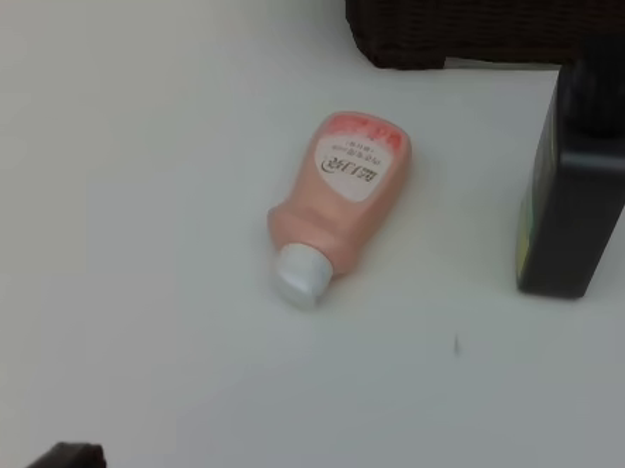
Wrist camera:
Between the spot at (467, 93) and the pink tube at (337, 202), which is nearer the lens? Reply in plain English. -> The pink tube at (337, 202), I think.
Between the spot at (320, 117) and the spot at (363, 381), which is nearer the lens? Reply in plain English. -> The spot at (363, 381), I think.
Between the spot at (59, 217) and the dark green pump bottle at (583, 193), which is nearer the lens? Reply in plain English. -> The dark green pump bottle at (583, 193), I think.
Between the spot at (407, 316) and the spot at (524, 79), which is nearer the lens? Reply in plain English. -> The spot at (407, 316), I think.
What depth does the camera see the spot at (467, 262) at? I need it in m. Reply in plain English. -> That's 0.442 m.
